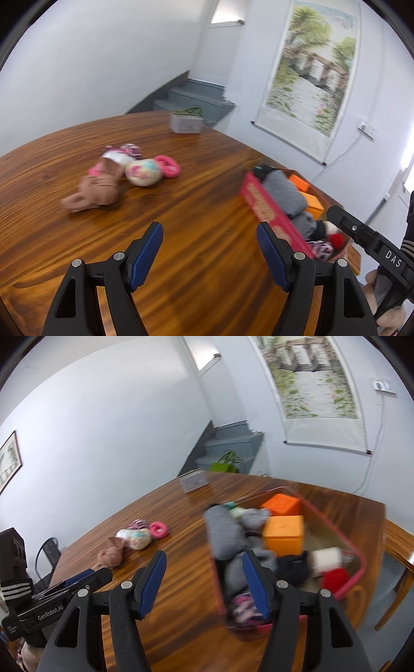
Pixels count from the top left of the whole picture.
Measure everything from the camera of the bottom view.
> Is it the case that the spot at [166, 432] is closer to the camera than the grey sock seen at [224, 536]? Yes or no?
no
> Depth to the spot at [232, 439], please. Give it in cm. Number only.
166.5
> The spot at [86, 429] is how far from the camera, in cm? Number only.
134.2
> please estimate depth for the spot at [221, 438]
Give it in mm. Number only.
2036
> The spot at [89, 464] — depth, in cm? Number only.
151.6
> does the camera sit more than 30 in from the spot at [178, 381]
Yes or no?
yes
